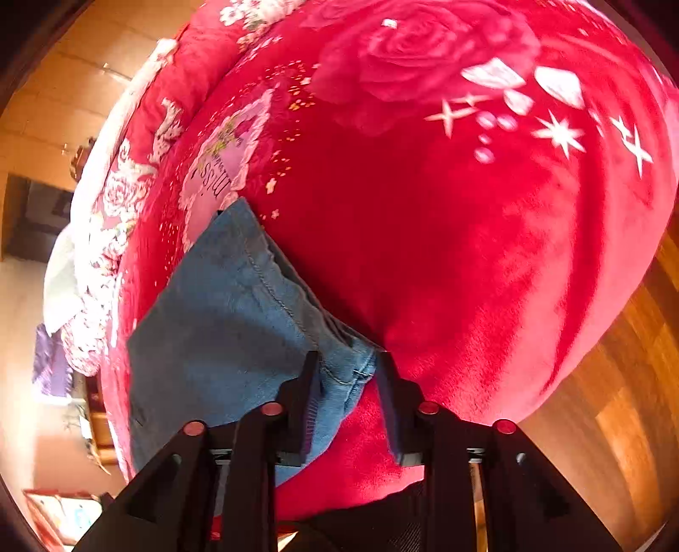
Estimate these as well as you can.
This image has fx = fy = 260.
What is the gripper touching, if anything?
It has the edge of a blue denim garment between its fingers.
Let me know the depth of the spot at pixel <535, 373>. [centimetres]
9.2 cm
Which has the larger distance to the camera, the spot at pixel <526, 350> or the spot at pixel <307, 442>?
the spot at pixel <526, 350>
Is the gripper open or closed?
Partly open
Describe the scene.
A wide, tilted view shows a bed covered with a bright red blanket decorated with roses and sparkles. A blue denim garment lies on it, with a black two-fingered gripper at its edge. Wooden flooring and parts of a room are visible around the bed.
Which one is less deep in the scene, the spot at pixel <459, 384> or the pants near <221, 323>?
the spot at pixel <459, 384>
